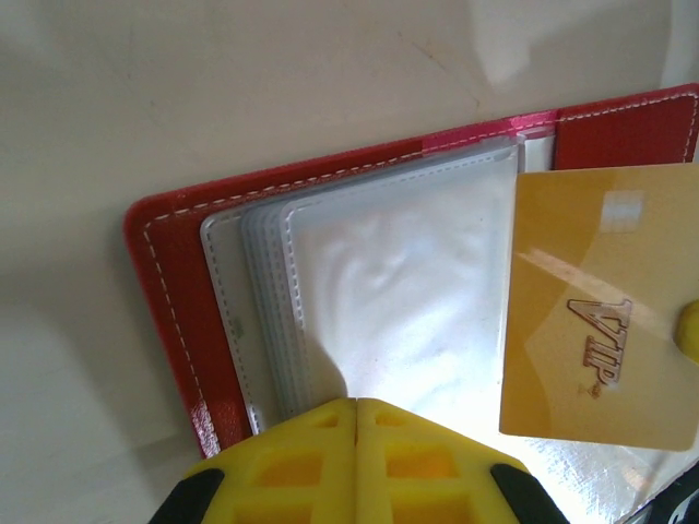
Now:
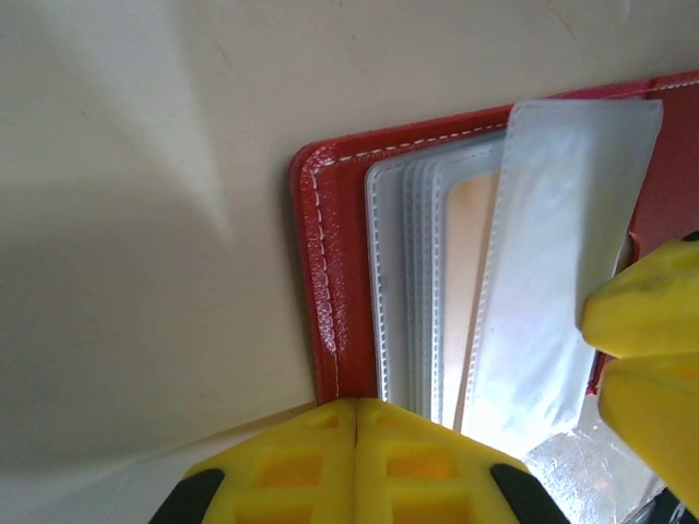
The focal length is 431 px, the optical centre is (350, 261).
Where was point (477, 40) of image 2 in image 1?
[309, 89]
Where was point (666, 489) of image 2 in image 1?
[663, 493]
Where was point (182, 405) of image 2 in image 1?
[29, 468]
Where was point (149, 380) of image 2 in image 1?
out of view
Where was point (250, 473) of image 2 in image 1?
on the gripper
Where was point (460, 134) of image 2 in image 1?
[293, 189]
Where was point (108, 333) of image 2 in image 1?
out of view
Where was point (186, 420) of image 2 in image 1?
[36, 481]
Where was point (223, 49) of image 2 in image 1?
out of view
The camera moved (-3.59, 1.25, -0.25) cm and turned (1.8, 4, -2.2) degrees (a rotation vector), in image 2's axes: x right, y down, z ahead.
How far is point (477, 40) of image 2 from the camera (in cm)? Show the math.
In image 1: (309, 89)
Lens distortion: small
With the camera's turn undone = (309, 89) rotated by (-1.8, -4, 2.2) degrees = (285, 101)
Parallax in x = 285 − 477 = -192 px
Pixels from centre = 285 − 350 = -65 px
Depth = (focal length × move right − pixels from centre × move ahead) ÷ parallax = (431 × (-3.59) − (-65) × (-0.25)) ÷ (-192) = (-1547.29 − 16.25) ÷ (-192) = -1563.54 ÷ (-192) = 8.1 cm
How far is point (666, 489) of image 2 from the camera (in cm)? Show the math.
In image 1: (663, 493)
Lens distortion: small
With the camera's turn undone = (663, 493) rotated by (-1.8, -4, 2.2) degrees = (615, 511)
Parallax in x = 615 − 666 = -51 px
Pixels from centre = 615 − 350 = 265 px
Depth = (focal length × move right − pixels from centre × move ahead) ÷ parallax = (431 × (-3.59) − 265 × (-0.25)) ÷ (-51) = (-1547.29 − (-66.25)) ÷ (-51) = -1481.04 ÷ (-51) = 29.0 cm
